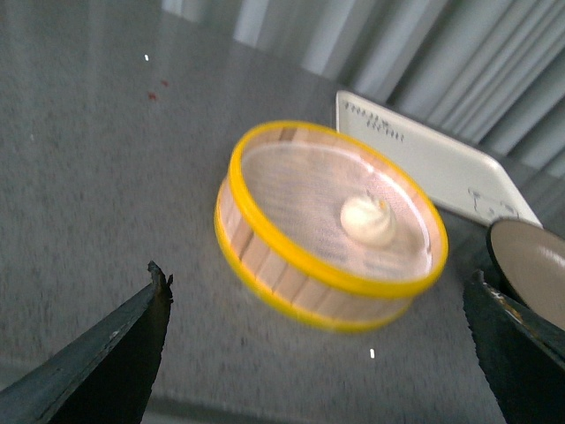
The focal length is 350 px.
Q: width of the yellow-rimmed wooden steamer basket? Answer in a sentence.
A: I'd estimate 0.182m.
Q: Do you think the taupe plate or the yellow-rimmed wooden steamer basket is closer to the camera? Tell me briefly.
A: The yellow-rimmed wooden steamer basket, it seems.
